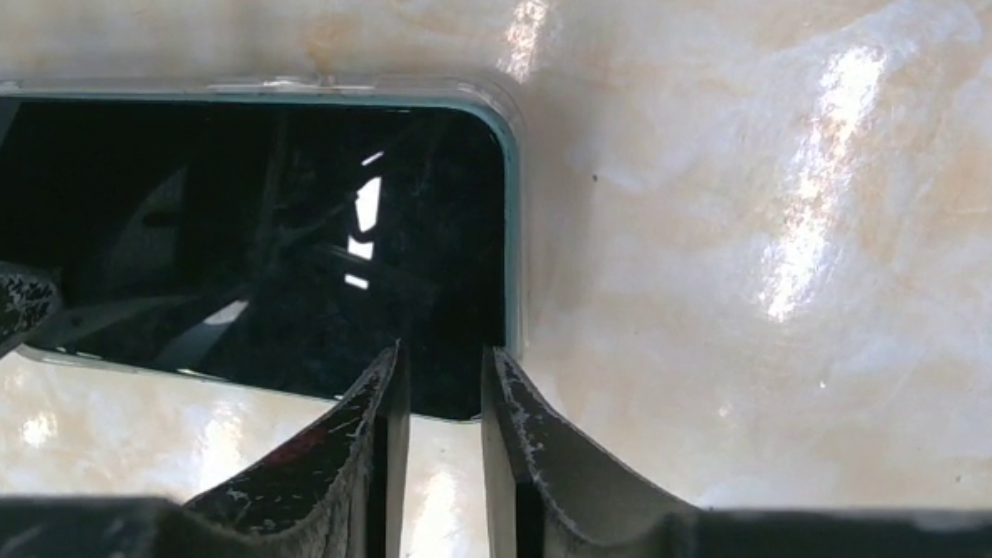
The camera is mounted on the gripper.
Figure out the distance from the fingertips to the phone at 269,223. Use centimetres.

5.4 centimeters

